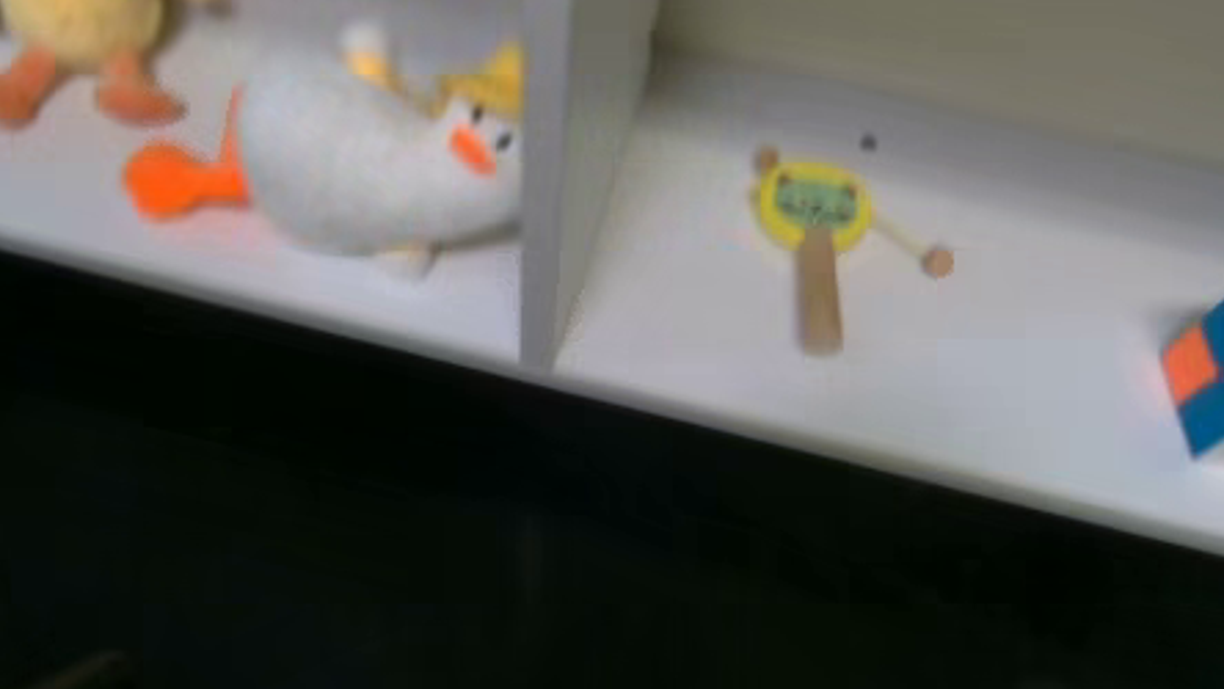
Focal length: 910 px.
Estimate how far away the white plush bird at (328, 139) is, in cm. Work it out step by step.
Physical span: about 7.0 cm
Edge pixels: (316, 245), (338, 62)
Span in pixels = sqrt((338 - 316)^2 + (245 - 62)^2) = 184 px
Depth = focal length * physical span / span in pixels = 910 * 7.0 / 184 = 34.6 cm
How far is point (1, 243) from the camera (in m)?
0.38
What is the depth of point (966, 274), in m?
0.39
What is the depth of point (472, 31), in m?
0.42
